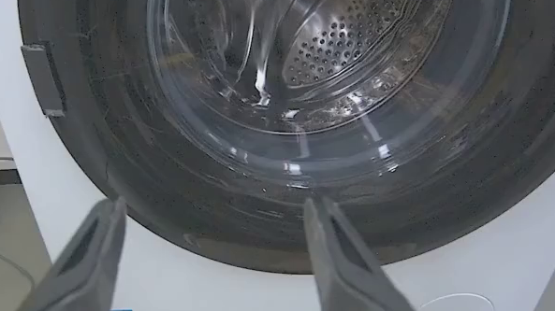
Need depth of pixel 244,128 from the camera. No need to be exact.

About 48 centimetres.

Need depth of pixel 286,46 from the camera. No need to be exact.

About 45 centimetres.

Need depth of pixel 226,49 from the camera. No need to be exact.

About 44 centimetres.

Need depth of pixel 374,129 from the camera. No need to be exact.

About 49 centimetres.

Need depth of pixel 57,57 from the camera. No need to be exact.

About 35 centimetres.

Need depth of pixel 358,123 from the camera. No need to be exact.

About 49 centimetres.

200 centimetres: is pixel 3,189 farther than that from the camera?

No.

